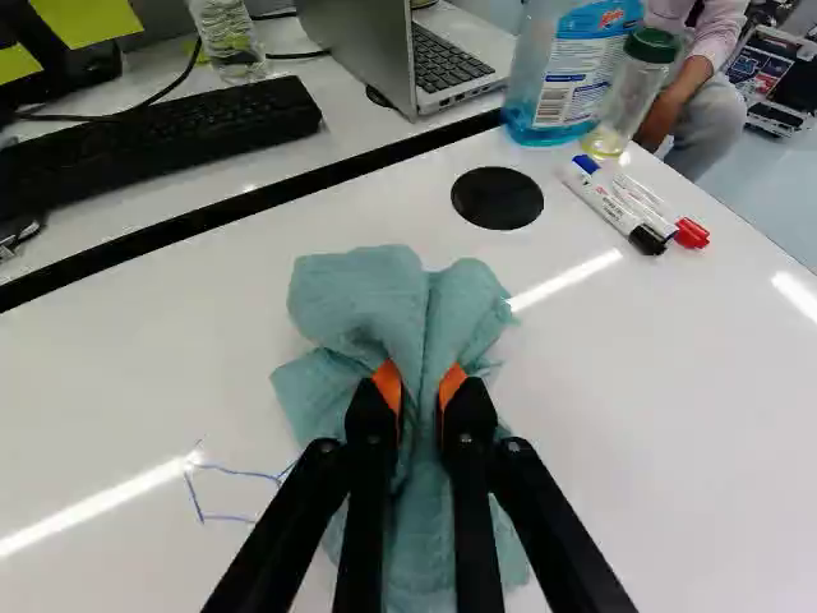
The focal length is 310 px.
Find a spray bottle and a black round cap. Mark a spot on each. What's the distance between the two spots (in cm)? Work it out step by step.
Spray bottle: at (567, 78), depth ~ 27.8 cm
Black round cap: at (495, 197), depth ~ 29.9 cm
Offset in the image plane ~ 12.0 cm
Depth offset = 29.9 - 27.8 = 2.1 cm
Distance = sqrt(offset in the image plane**2 + depth offset**2) = sqrt(12.0**2 + 2.1**2) = 12.2 cm
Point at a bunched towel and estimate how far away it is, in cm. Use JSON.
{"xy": [405, 307], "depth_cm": 14.9}
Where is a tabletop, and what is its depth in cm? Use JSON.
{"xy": [638, 423], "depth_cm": 19.9}
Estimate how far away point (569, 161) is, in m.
0.304
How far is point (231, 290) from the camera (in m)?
0.250
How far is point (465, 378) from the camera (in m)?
0.144
